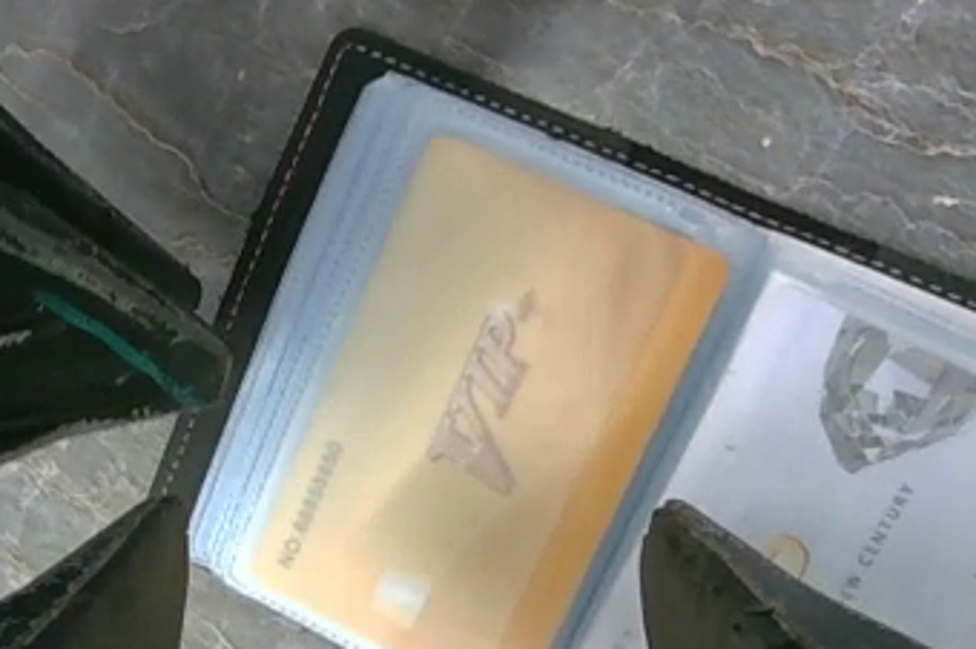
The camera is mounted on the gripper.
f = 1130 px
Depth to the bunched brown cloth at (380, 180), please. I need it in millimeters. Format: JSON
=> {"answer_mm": null}
Before I do anything, I need to know how wide the orange card at (489, 423) is. I need it in millimeters. Format: JSON
=> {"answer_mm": 55}
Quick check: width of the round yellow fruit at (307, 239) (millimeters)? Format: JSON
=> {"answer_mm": null}
Depth to the pale card at (920, 460), please. I need it in millimeters. Format: JSON
=> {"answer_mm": 173}
